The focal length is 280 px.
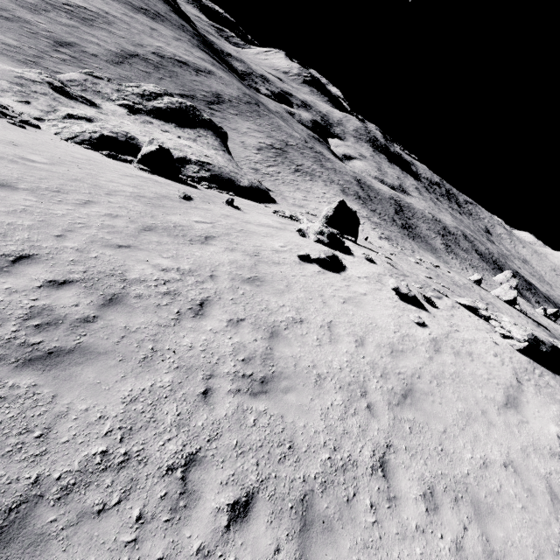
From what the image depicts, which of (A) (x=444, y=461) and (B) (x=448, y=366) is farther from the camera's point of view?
(B) (x=448, y=366)

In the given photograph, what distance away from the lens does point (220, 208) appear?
15.4 meters

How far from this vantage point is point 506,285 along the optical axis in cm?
4062

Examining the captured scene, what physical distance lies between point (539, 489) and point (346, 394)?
5444 mm

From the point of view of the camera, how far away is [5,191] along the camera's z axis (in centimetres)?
822

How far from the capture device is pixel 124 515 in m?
3.85

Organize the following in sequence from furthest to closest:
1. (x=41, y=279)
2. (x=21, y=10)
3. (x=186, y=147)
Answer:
(x=21, y=10) → (x=186, y=147) → (x=41, y=279)

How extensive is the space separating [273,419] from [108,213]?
28.2 ft

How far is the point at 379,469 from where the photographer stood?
6.00 m

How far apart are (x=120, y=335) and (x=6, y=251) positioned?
333 centimetres

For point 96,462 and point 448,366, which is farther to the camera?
point 448,366

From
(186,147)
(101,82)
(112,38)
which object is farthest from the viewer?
(112,38)

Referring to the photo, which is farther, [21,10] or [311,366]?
[21,10]

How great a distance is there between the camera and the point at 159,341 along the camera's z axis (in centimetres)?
622

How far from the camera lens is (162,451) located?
4617 mm

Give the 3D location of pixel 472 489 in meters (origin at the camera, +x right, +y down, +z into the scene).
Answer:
(4.43, 4.81, 6.42)

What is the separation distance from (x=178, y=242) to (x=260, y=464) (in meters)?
7.51

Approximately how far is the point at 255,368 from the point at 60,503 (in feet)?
12.8

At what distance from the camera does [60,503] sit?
12.0 feet

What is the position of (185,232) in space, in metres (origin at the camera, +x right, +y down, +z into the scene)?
(-3.67, -1.86, 10.94)

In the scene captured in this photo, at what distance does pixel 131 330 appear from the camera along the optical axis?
20.1 feet

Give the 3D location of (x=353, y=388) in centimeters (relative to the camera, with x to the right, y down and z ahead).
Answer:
(198, 289, 749)

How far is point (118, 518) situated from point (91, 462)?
86 cm
